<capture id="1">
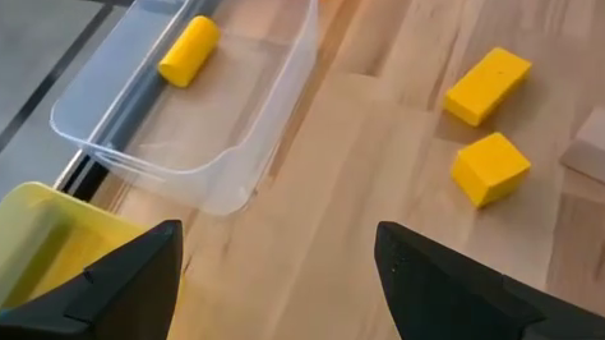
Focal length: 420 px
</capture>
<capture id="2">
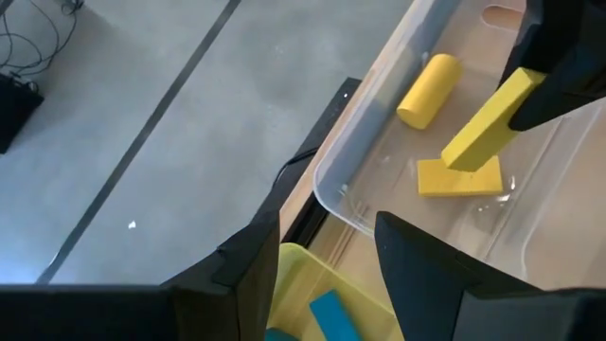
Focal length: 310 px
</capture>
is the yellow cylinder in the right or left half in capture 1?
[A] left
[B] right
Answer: A
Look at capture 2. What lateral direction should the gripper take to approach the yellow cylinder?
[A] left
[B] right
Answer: B
